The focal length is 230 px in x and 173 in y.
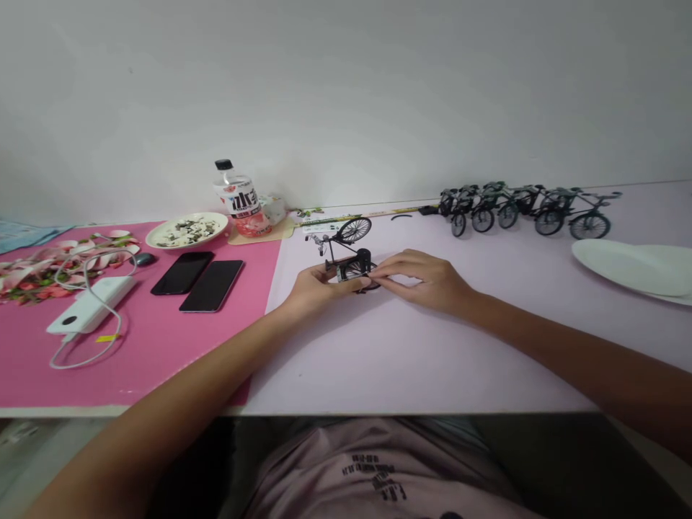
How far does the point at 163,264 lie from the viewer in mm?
496

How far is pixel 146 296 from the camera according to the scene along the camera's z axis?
1.350 ft

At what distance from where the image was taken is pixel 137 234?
0.647 meters

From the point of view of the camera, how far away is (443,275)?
0.286m

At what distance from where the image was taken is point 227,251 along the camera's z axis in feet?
1.741

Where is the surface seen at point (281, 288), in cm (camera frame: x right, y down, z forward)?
(-12.3, 7.4, 42.0)

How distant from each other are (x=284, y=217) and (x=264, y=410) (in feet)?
1.812

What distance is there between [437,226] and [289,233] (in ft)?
1.206

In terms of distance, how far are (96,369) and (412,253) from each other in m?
0.518

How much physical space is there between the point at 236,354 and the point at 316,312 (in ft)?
0.379

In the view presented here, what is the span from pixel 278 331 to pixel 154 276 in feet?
1.257

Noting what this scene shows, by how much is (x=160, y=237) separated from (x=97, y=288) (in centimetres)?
20.4

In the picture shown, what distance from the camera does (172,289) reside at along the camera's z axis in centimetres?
42.0

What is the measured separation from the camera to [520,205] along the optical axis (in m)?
0.583

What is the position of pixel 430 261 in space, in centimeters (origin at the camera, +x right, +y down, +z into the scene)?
(10.7, 0.4, 30.3)

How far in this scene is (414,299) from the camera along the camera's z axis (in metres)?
0.316

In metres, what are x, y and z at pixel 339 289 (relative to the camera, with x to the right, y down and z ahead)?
(-0.010, 0.054, 0.308)

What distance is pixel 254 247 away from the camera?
21.23 inches
